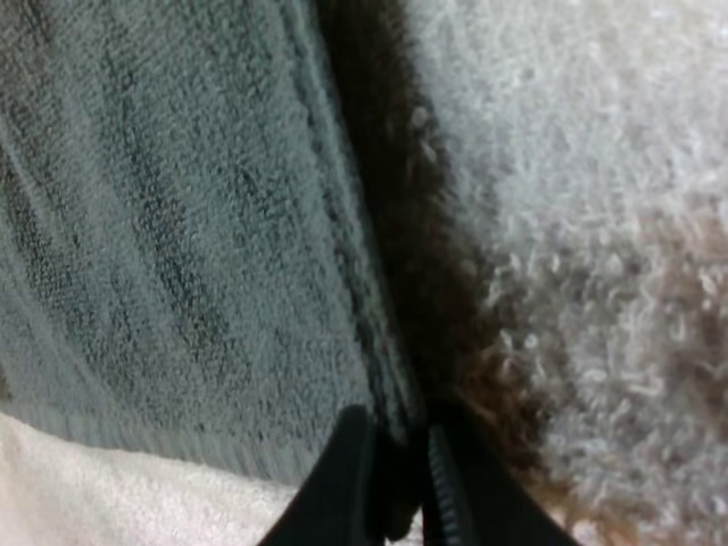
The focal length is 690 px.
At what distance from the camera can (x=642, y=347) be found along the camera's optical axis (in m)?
0.095

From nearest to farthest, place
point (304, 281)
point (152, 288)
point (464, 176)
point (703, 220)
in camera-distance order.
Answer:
point (703, 220), point (464, 176), point (304, 281), point (152, 288)

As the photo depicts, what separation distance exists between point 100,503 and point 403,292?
20.6cm

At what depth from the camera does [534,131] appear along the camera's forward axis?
0.312 feet

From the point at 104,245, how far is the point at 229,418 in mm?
55

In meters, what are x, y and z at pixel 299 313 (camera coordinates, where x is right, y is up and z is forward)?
(-0.014, -0.006, 0.130)

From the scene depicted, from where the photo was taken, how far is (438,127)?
10.4 cm

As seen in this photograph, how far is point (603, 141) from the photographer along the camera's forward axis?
0.090m

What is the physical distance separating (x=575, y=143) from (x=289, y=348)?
6.9 cm

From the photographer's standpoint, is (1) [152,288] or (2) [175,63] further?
(1) [152,288]

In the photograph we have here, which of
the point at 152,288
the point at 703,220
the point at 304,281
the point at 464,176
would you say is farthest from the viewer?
the point at 152,288

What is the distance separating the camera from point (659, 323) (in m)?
0.091

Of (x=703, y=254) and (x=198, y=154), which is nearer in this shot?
(x=703, y=254)

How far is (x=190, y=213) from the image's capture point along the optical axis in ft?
0.469

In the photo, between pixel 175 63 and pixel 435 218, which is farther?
pixel 175 63

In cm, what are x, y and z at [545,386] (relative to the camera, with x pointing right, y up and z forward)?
(2.7, -1.6, 10.7)

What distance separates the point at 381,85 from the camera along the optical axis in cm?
10.9

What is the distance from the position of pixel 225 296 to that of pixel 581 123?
8.3cm

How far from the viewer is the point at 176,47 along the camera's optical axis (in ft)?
0.429

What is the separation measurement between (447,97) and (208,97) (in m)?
0.049

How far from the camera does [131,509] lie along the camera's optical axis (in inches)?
9.74

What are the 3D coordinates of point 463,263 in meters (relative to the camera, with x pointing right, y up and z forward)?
(0.014, 0.003, 0.108)
